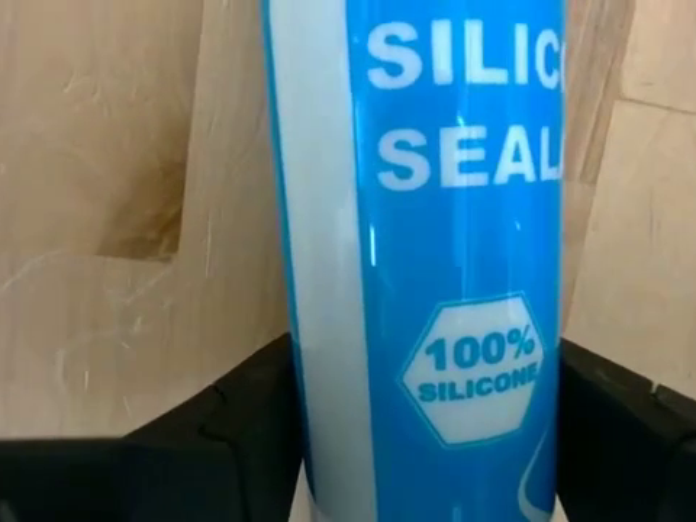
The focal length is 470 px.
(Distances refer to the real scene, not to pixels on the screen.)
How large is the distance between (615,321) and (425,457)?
0.242 ft

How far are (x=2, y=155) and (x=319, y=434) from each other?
0.086m

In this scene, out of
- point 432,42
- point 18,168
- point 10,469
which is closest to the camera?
point 10,469

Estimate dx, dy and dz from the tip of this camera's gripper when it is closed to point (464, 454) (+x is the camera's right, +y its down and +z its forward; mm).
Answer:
(2, 10, -38)

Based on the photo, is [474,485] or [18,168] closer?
[474,485]

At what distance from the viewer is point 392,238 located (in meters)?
0.066

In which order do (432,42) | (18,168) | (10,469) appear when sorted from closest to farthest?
(10,469) < (432,42) < (18,168)

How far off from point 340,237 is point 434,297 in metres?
0.016

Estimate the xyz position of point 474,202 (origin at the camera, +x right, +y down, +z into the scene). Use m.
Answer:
(0.018, -0.008, 0.066)

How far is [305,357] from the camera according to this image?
0.075m

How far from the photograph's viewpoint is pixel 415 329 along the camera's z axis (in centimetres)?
6.8

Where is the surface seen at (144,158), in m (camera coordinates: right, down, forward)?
(-0.043, -0.022, 0.102)

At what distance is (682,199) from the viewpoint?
0.112 metres

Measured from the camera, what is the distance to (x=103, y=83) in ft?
0.323

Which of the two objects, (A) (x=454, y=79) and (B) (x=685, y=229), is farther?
(B) (x=685, y=229)

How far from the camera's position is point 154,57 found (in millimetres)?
99

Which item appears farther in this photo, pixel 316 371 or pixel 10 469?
pixel 316 371

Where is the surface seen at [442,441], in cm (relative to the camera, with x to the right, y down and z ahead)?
(1.4, 2.7, 7.0)

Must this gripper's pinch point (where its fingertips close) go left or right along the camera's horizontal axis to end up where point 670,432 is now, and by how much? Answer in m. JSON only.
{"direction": "right", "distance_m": 0.026}

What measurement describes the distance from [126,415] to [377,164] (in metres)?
0.090

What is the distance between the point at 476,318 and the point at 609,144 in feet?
0.222

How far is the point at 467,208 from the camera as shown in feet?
0.215

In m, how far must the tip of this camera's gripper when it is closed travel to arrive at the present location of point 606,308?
0.051

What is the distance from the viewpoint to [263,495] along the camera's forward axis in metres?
0.071

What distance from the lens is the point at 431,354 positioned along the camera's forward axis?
6.8 centimetres
